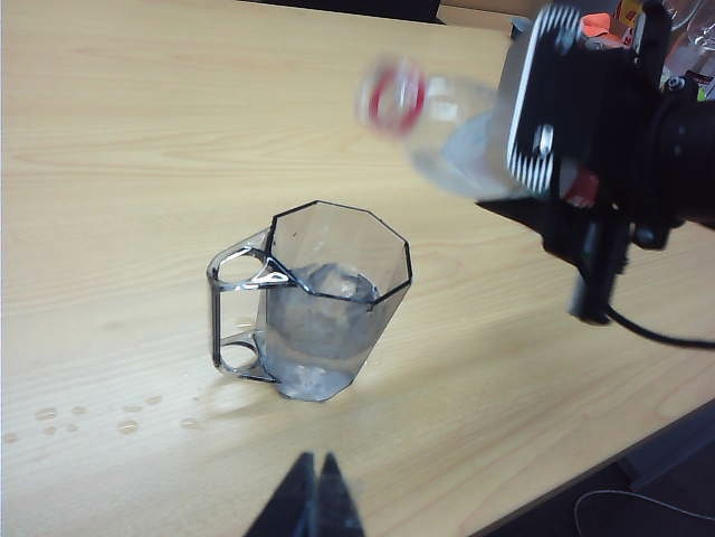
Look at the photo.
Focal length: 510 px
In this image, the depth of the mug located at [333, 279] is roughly 32.7 centimeters.
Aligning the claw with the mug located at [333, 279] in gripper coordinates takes 1.5 centimeters to the left and 8.4 centimeters down.
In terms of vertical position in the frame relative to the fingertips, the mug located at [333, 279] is further up.
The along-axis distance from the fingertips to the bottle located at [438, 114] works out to 20.4 centimeters.
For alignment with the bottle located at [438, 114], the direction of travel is right.
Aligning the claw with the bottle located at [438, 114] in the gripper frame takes 4.4 centimeters to the right and 2.2 centimeters up.
